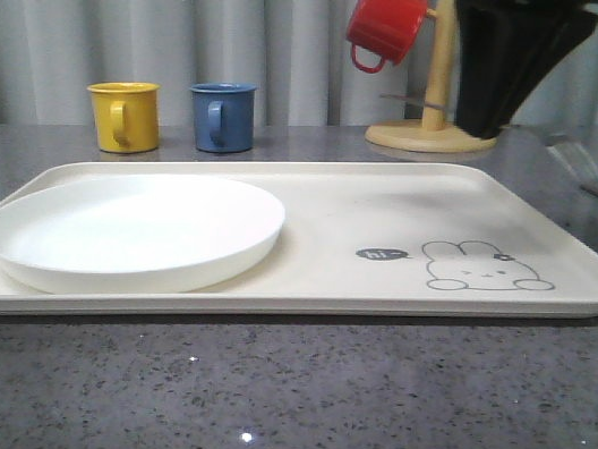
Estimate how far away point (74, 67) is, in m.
0.750
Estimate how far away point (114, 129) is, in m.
0.578
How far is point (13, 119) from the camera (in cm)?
84.0
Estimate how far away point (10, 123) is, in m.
0.842
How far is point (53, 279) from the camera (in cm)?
27.6
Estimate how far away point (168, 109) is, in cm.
76.7
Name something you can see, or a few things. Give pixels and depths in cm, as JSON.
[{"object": "white round plate", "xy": [37, 233], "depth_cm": 37.8}, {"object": "red enamel mug", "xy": [386, 30], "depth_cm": 60.8}, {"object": "wooden mug tree stand", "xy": [434, 132], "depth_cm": 66.5}, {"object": "yellow enamel mug", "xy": [126, 113], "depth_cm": 58.8}, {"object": "blue enamel mug", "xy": [223, 112], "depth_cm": 59.3}]
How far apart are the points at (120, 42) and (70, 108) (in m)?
0.126
